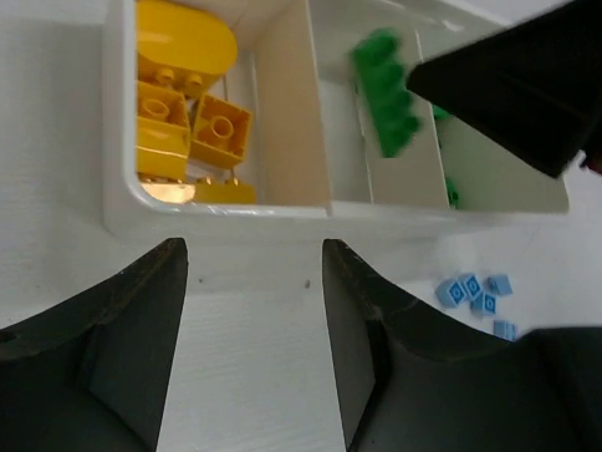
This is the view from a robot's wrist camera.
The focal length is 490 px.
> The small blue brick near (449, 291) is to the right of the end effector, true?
Yep.
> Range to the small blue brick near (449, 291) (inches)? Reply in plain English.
13.8 in or so.
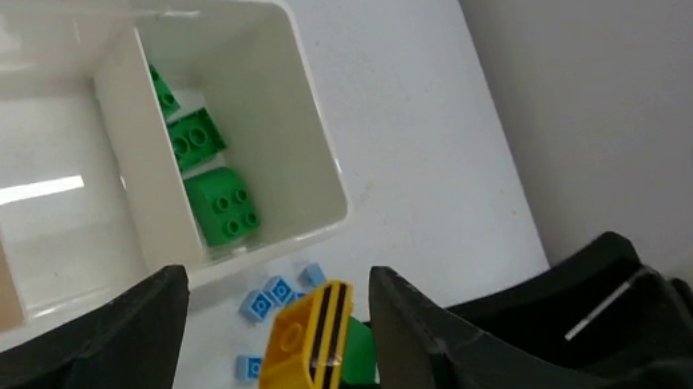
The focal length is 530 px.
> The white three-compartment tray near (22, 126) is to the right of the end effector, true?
Nope.
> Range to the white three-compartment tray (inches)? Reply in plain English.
11.0 in or so.
